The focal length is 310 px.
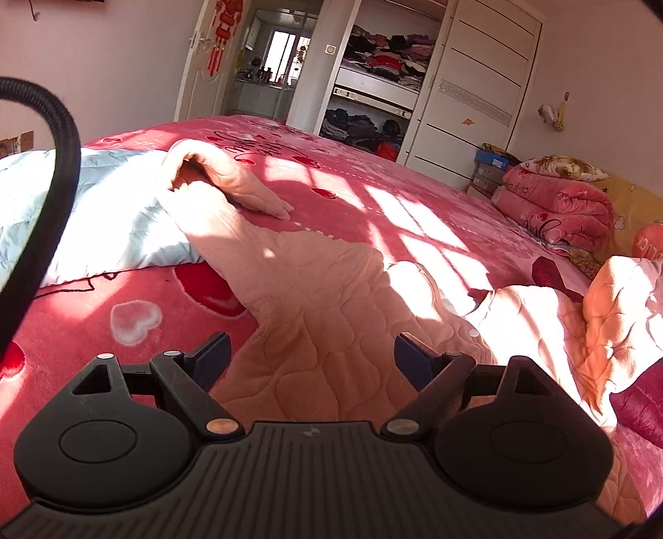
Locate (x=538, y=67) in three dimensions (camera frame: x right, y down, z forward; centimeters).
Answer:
(193.7, -174.3, 170.1)

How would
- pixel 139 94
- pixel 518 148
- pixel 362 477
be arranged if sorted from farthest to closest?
1. pixel 518 148
2. pixel 139 94
3. pixel 362 477

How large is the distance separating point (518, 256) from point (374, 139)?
204.7 cm

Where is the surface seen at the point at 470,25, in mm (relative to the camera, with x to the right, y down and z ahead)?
(1255, -1980, 1670)

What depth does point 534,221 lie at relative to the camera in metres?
1.05

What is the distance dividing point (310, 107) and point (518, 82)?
6.065 feet

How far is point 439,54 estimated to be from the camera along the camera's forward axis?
6.081 feet

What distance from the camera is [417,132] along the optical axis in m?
2.18

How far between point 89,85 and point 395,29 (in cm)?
241.7

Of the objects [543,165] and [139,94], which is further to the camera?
[139,94]

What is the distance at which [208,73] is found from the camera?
208.8 cm

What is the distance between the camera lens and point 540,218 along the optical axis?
1017 millimetres

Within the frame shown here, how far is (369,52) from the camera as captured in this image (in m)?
2.04

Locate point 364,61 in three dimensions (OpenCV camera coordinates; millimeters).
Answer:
(382, -1657, 2050)

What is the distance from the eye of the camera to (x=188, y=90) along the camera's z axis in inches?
76.46

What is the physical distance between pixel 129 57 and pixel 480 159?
2595 millimetres

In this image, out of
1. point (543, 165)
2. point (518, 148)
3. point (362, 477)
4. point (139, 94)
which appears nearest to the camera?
point (362, 477)

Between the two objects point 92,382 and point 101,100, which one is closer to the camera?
point 92,382

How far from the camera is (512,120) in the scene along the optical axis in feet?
6.53

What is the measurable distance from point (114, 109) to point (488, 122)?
2729mm

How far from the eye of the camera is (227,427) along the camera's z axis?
0.195 ft

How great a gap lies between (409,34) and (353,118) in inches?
39.54
